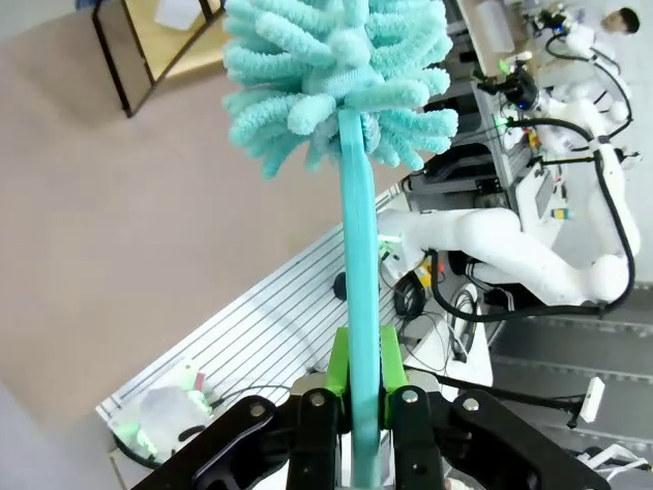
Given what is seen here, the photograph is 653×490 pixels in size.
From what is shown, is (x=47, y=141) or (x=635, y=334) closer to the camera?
(x=47, y=141)

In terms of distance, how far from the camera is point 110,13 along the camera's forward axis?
47.9 cm

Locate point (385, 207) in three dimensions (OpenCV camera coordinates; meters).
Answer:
(0.183, -0.116, 1.152)

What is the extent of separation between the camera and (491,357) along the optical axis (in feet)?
10.604

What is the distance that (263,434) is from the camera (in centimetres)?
9.4

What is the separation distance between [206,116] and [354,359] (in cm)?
61.8

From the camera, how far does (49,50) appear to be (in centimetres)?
41.9

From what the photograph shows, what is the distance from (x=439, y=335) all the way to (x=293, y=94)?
1.203 metres

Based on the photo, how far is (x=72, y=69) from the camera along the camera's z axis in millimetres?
454

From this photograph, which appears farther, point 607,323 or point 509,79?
point 607,323

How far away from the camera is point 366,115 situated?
0.384ft

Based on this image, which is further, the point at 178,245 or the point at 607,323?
the point at 607,323

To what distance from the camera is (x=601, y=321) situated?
2886mm

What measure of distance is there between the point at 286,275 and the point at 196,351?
0.956ft

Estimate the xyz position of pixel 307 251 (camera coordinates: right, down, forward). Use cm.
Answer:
(-4.8, 1.6, 96.7)

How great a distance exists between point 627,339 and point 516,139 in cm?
232.1

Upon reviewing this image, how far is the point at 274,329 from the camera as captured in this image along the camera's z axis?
90.0 centimetres
